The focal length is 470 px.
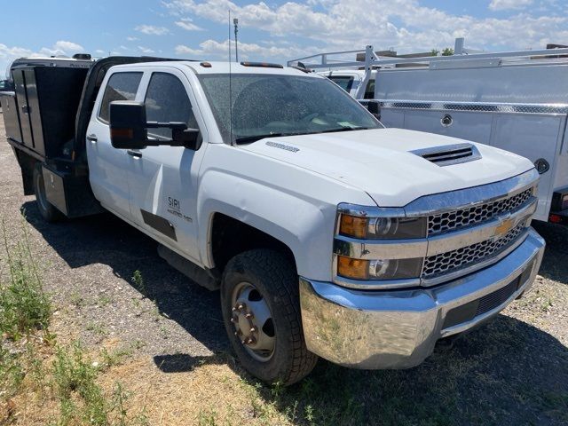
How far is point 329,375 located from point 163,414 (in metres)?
1.04

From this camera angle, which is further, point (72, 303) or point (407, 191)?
point (72, 303)

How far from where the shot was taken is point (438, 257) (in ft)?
8.00

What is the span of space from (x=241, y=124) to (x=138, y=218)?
1.48m

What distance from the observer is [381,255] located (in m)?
2.26

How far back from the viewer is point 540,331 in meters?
3.67

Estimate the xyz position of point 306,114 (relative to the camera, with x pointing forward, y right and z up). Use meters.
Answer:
(3.58, 0.17, 0.75)

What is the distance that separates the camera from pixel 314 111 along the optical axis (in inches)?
144

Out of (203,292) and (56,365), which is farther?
(203,292)

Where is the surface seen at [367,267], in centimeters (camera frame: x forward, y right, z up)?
(228, 41, -26)

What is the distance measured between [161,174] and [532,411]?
9.57ft

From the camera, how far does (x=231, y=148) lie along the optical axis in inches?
117

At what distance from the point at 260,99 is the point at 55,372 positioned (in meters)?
2.27

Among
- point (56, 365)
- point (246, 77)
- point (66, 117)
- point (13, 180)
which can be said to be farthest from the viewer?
point (13, 180)

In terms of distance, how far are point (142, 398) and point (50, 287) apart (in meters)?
2.00

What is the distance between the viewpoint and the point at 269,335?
2830 mm

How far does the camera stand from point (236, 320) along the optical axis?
2.96m

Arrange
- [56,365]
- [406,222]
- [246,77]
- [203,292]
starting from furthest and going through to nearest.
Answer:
[203,292] → [246,77] → [56,365] → [406,222]

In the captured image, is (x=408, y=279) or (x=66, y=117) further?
(x=66, y=117)

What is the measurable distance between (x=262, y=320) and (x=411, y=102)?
3916 millimetres

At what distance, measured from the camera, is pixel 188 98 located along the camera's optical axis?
341cm

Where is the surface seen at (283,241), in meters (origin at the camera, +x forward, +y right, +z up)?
(2.49, 0.00, -0.15)

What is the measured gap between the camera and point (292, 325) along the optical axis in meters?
2.58
